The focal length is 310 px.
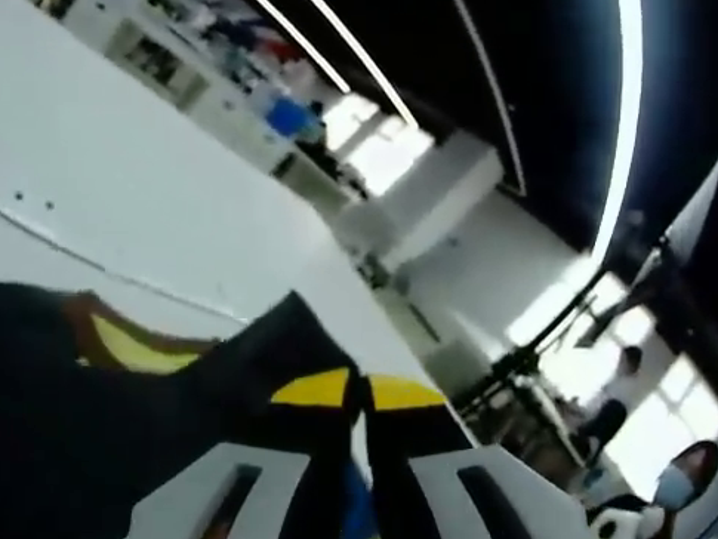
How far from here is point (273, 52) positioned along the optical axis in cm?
499.9

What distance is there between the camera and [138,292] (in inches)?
8.26

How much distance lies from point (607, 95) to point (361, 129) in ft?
15.956

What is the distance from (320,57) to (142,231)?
6.874 meters

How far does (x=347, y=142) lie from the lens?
5.981m

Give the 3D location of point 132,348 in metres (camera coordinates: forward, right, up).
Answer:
(0.166, -0.150, -0.057)

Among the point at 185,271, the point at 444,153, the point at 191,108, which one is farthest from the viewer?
the point at 444,153

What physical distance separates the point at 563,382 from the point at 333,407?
4.259m

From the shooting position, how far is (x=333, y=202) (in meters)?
2.645

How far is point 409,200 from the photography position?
429.8 centimetres

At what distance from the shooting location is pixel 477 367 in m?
1.861

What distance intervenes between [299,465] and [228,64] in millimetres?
5964

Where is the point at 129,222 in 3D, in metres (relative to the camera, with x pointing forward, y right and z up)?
(0.249, -0.227, 0.040)

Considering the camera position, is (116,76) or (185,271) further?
(116,76)

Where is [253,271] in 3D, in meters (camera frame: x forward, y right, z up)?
(0.401, -0.139, -0.004)

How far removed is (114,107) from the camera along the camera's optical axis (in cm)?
35.1

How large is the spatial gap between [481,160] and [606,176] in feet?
5.834

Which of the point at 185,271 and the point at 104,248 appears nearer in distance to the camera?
the point at 104,248

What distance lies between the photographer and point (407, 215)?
4.207 m

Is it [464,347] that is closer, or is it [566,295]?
[464,347]

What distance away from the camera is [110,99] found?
1.147 feet

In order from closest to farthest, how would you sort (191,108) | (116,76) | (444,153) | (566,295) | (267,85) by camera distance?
(116,76) < (191,108) < (267,85) < (566,295) < (444,153)

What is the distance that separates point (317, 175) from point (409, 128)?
3693mm
